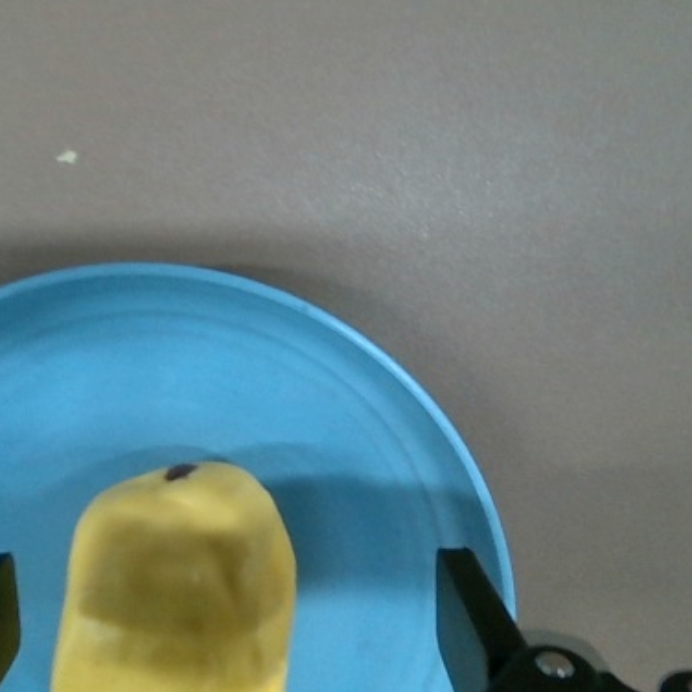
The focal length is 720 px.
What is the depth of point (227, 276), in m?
0.183
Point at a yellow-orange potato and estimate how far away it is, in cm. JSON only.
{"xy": [175, 610], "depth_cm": 16.0}
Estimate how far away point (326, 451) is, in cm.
20.0
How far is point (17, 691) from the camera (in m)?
0.203
